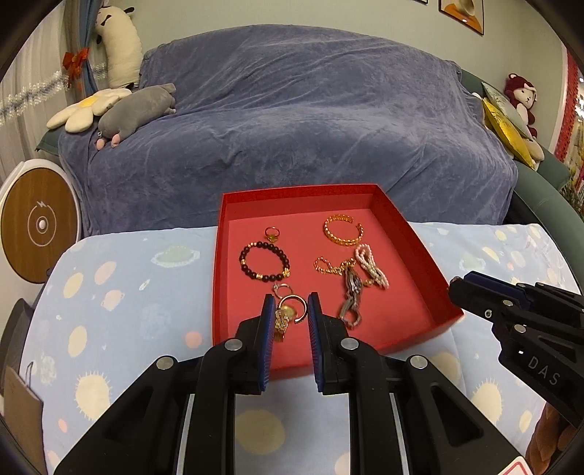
**Question:** I need to know which of the blue-grey throw at (292,109) and the red tray at (430,277) is farther from the camera.
**Answer:** The blue-grey throw

**Question:** I need to know which of the gold watch at (283,319) and the gold cuff at (343,230) is farther from the camera.
**Answer:** The gold cuff

**Question:** I need to know which of the silver watch at (351,299) and the surface at (350,206) is farther from the camera.
**Answer:** The surface at (350,206)

**Question:** I need to know which of the surface at (377,257) and the surface at (461,155) is farther from the camera.
**Answer:** The surface at (461,155)

